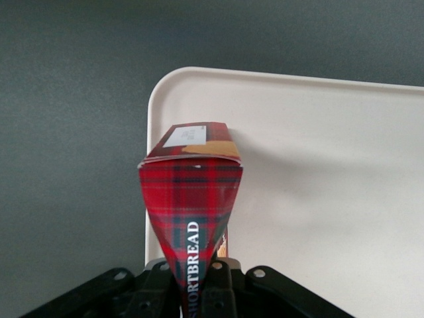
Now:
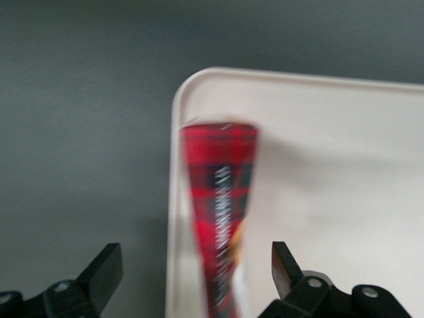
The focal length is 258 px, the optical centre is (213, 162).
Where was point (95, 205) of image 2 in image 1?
[65, 216]
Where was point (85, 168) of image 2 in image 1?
[54, 176]
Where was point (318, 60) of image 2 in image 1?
[303, 59]
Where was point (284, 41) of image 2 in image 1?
[267, 38]
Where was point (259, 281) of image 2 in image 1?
hidden
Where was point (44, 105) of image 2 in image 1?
[6, 107]
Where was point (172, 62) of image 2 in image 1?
[147, 61]
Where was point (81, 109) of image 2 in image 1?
[49, 112]
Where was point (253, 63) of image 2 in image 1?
[234, 61]
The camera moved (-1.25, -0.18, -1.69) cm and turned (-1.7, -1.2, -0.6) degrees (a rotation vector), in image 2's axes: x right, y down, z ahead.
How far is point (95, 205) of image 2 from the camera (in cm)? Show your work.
Same point in image 1: (65, 216)
Lens distortion: small
With the camera's turn undone = (65, 216) rotated by (1.7, 1.2, 0.6) degrees = (72, 206)
Disparity in x = 72 − 95 = -23 px
Pixels from centre = 72 − 213 = -141 px
Depth = (focal length × move right − pixels from centre × move ahead) ÷ disparity = (258 × (-1.25) − (-141) × (-1.69)) ÷ (-23) = (-322.5 − 238.29) ÷ (-23) = -560.79 ÷ (-23) = 24.4 cm
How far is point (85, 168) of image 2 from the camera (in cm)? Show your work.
Same point in image 1: (54, 176)
Lens distortion: small
With the camera's turn undone = (54, 176) rotated by (1.7, 1.2, 0.6) degrees = (61, 167)
Disparity in x = 61 − 85 = -24 px
Pixels from centre = 61 − 213 = -152 px
Depth = (focal length × move right − pixels from centre × move ahead) ÷ disparity = (258 × (-1.25) − (-152) × (-1.69)) ÷ (-24) = (-322.5 − 256.88) ÷ (-24) = -579.38 ÷ (-24) = 24.1 cm
